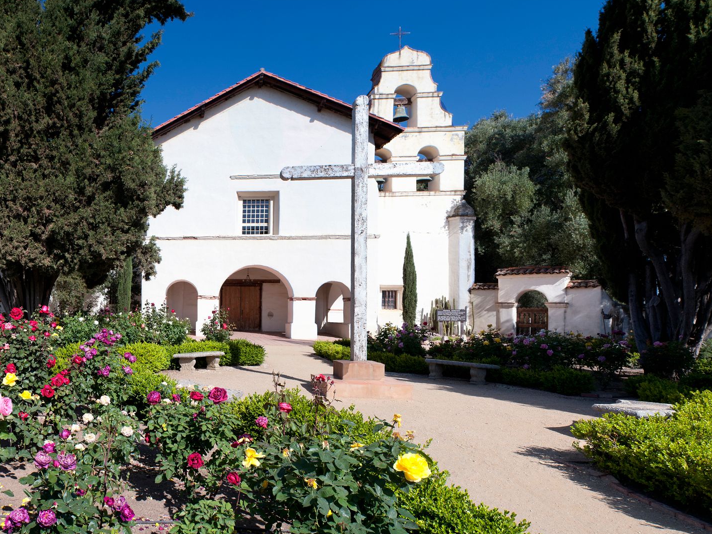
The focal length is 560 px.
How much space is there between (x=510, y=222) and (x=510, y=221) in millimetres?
80

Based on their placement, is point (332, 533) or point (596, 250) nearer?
point (332, 533)

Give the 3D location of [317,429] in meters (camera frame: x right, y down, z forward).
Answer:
(-0.27, 1.14, 3.93)

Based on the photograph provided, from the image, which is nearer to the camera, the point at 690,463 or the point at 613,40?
the point at 690,463

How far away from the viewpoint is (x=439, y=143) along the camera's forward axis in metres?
21.8

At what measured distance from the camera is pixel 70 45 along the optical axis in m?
10.3

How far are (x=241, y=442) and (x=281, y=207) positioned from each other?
14953 mm

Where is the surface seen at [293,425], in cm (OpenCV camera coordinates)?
(-43, 109, 386)

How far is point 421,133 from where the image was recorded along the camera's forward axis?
21802mm

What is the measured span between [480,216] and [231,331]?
593 inches

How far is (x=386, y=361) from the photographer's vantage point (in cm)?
1162

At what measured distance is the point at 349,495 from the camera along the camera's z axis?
2748mm

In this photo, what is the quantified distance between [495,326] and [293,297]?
746 centimetres

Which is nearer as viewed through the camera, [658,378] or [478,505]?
[478,505]

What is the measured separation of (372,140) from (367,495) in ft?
54.7

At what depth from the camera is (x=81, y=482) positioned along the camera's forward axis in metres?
2.94

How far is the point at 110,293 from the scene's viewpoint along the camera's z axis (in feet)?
65.3

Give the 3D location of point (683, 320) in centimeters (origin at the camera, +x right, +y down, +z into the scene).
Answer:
(556, 91, 938)

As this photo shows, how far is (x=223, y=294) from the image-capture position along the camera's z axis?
21447mm

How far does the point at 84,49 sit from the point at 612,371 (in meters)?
11.4

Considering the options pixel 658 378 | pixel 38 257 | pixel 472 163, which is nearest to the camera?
pixel 658 378

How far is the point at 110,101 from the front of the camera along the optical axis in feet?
37.4

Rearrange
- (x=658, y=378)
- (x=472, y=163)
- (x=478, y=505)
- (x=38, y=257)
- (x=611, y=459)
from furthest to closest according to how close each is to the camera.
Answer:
(x=472, y=163), (x=38, y=257), (x=658, y=378), (x=611, y=459), (x=478, y=505)
